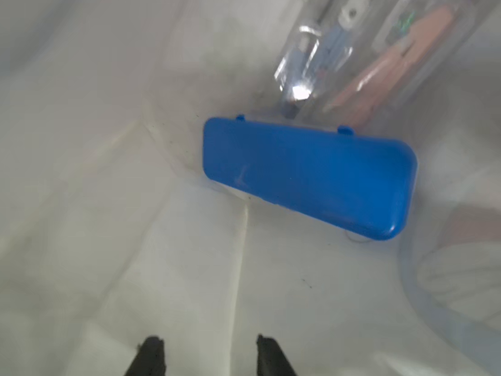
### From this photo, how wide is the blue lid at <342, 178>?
4.7 cm

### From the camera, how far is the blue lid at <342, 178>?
16.4 cm

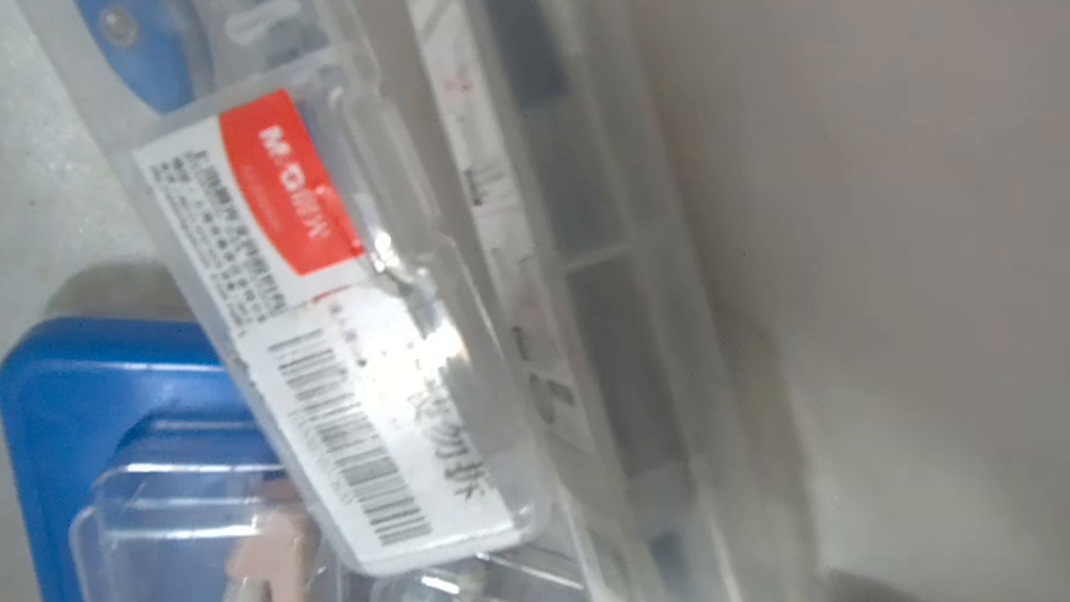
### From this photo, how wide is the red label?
1.0 cm

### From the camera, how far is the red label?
8.3 cm

